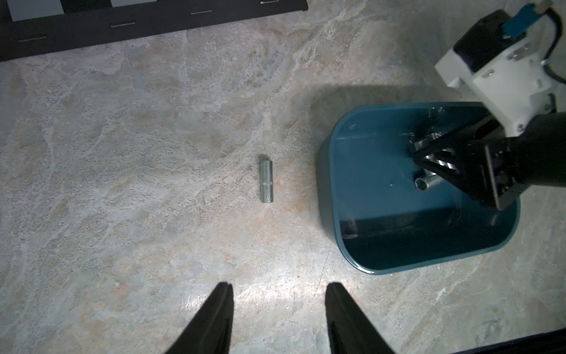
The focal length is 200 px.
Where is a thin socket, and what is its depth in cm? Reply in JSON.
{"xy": [266, 165], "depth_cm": 23.7}
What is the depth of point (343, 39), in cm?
27.8
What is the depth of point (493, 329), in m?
0.306
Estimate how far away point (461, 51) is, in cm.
18.8
